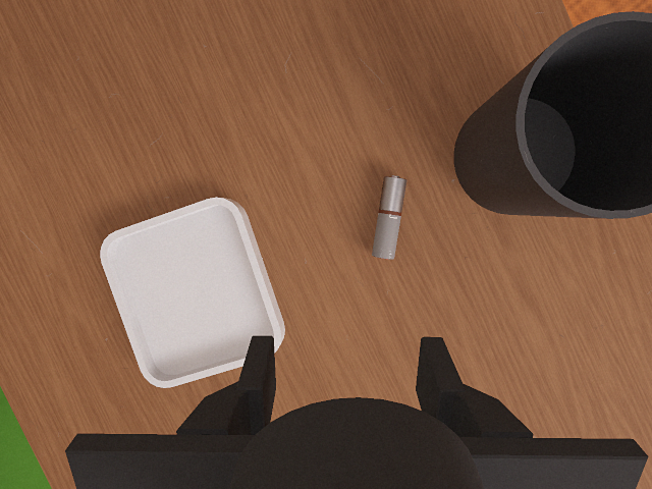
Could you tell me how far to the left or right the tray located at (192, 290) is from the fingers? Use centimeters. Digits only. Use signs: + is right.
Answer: -9.8
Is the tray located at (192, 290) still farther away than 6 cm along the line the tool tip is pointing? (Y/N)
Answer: Y
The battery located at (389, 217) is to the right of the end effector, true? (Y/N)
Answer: Y
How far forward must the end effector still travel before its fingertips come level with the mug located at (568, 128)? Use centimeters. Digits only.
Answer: 13.8
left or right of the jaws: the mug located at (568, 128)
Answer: right
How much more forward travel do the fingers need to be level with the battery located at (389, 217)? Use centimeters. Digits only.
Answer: 12.1
